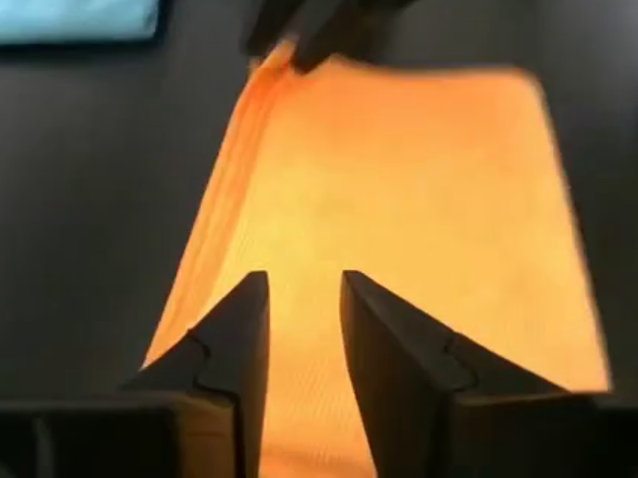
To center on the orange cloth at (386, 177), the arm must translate right.
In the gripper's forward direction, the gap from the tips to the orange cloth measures 0.121 meters.
